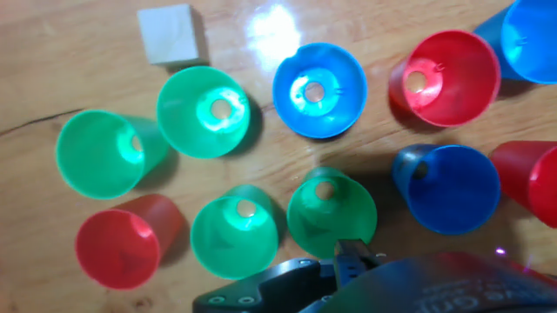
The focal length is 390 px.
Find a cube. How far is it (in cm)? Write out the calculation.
Position in the image: (171, 24)
Edges: (143, 41), (204, 32)
Size in the image = sqrt((204 - 143)**2 + (41 - 32)**2) = 62 px
Actual size ~ 5.8 cm
Distance = focal length * actual size / size in the image = 390 * 5.8 / 62 = 36.5 cm
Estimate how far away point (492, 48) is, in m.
0.33
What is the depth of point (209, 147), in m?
0.38
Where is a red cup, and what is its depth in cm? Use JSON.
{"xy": [126, 236], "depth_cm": 41.9}
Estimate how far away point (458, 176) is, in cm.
38.7
